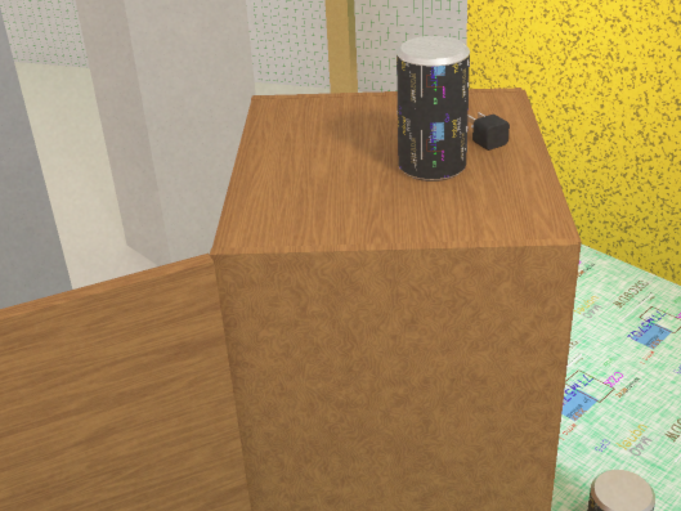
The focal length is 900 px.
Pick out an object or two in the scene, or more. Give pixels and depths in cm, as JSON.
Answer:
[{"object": "plug", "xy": [489, 131], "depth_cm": 88.2}, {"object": "can", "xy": [433, 107], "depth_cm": 80.1}]

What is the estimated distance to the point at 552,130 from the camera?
1620 mm

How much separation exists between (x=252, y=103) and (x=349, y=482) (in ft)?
1.40

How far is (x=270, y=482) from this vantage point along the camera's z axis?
2.987 ft

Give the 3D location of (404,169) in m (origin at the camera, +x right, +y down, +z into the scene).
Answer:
(0.061, -0.082, 0.852)

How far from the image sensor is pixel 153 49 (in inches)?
111.99

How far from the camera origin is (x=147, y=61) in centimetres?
284.4

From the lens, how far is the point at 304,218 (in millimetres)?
803

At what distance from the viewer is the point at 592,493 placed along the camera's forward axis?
3.448ft

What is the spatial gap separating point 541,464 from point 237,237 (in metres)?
0.38

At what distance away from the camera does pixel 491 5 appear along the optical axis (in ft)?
5.26

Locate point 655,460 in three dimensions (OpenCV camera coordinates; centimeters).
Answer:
(43.4, 28.1, 122.9)

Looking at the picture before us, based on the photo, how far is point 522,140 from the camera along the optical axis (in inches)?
35.79

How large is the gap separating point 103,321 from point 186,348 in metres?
0.08
